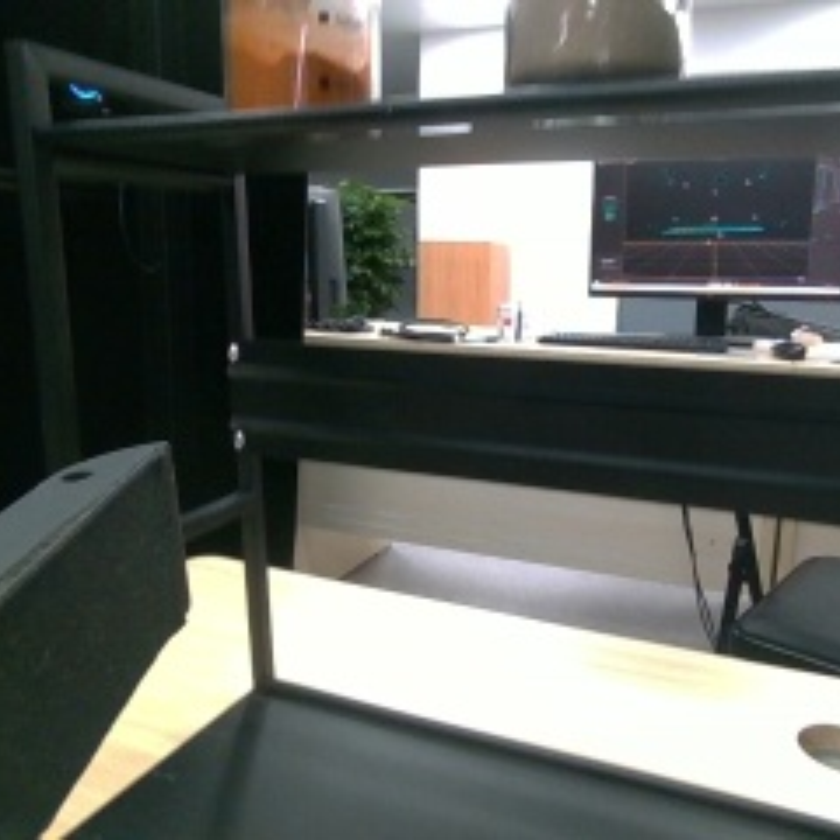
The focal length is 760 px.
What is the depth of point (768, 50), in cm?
328.0
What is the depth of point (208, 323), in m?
1.59
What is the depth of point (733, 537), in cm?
160.2
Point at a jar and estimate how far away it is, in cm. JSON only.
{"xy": [299, 43], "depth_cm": 26.5}
